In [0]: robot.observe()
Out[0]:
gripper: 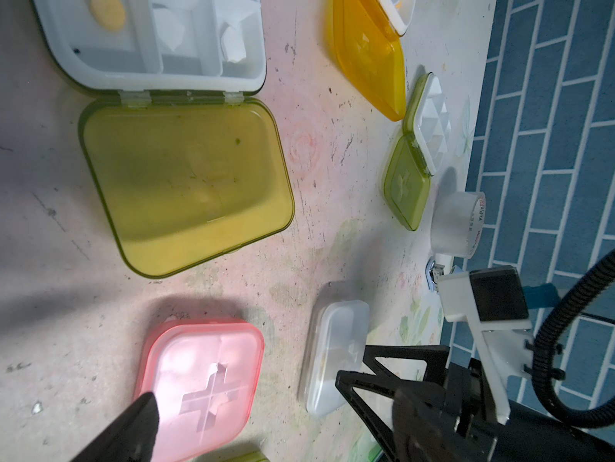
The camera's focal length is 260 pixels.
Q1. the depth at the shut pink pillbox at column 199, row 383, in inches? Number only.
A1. 5.1

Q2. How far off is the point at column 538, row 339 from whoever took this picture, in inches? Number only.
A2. 6.7

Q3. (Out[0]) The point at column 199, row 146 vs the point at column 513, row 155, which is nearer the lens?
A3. point at column 199, row 146

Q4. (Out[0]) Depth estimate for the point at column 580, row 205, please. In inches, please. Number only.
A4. 18.9

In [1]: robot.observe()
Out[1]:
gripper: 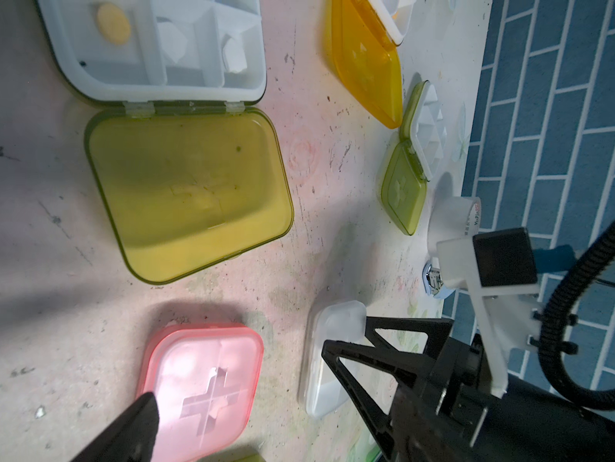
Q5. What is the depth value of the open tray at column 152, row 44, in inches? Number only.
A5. 3.9

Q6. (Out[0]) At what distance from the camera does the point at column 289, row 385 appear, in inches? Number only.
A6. 8.5

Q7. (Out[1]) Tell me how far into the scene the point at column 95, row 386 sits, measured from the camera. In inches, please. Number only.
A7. 4.3

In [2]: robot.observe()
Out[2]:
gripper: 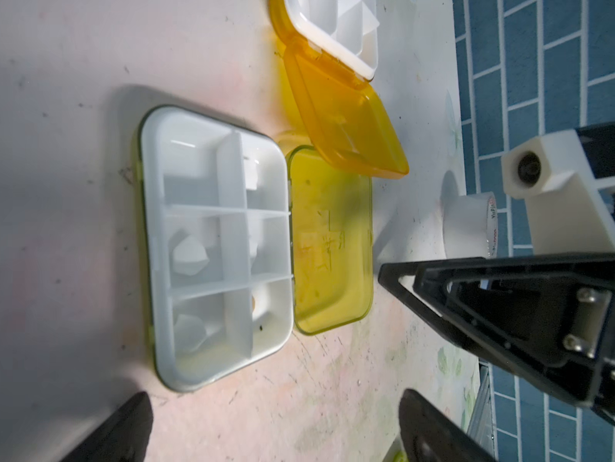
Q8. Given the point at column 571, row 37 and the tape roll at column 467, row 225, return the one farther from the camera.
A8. point at column 571, row 37

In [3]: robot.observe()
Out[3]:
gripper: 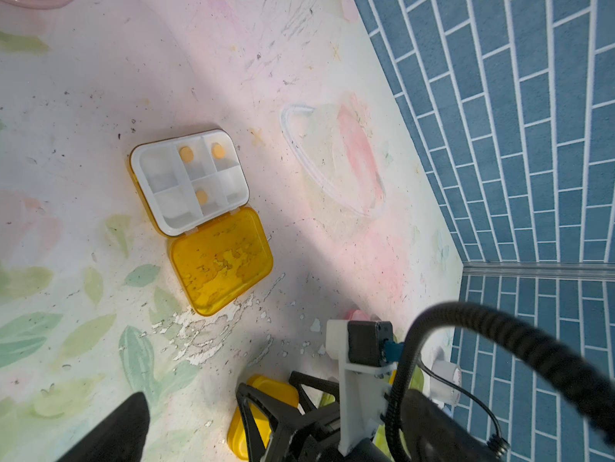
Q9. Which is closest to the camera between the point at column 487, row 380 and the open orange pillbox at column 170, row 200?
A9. open orange pillbox at column 170, row 200

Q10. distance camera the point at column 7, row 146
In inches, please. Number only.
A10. 5.3

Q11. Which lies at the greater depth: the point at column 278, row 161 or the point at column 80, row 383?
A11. point at column 278, row 161

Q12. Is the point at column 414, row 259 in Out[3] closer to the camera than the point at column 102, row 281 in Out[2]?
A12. no

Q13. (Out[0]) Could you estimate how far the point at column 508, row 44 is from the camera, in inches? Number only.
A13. 20.7

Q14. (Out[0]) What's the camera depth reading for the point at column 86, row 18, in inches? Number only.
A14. 3.7

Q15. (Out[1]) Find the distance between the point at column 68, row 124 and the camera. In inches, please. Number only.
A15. 3.7

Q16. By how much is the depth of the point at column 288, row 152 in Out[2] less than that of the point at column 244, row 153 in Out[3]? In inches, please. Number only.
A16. 4.8

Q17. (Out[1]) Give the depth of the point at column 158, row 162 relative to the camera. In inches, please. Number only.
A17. 4.6

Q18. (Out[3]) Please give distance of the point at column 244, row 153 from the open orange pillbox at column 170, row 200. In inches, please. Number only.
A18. 4.0

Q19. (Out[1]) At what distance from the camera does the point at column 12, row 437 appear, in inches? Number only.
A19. 3.4

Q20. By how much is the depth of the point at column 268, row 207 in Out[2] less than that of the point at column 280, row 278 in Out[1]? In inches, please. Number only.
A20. 2.8

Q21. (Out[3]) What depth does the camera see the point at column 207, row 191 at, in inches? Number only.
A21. 8.6

